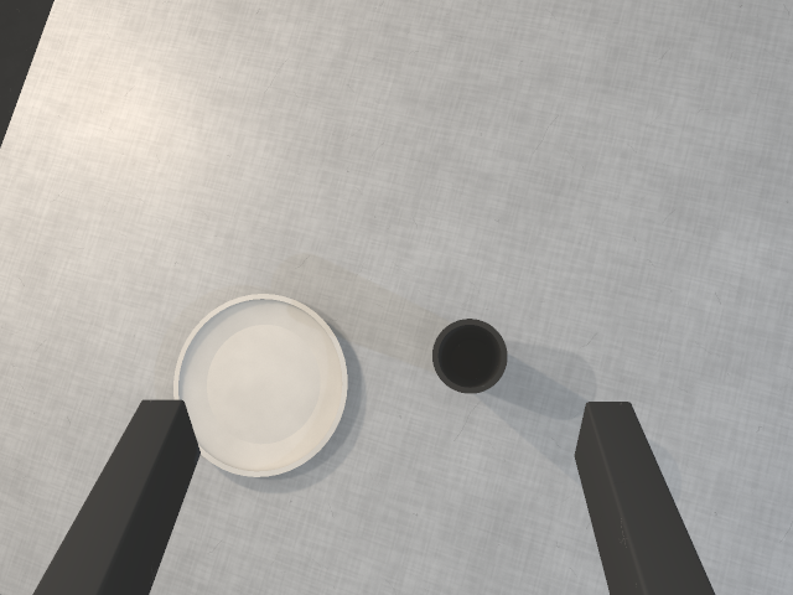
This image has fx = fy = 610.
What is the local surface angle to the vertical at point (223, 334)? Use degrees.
76°.
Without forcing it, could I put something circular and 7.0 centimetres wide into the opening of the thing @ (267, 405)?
Yep.
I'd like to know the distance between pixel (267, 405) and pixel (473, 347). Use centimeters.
16.6 centimetres.
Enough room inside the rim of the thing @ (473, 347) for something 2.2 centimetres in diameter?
Yep.
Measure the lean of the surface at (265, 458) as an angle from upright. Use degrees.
71°.
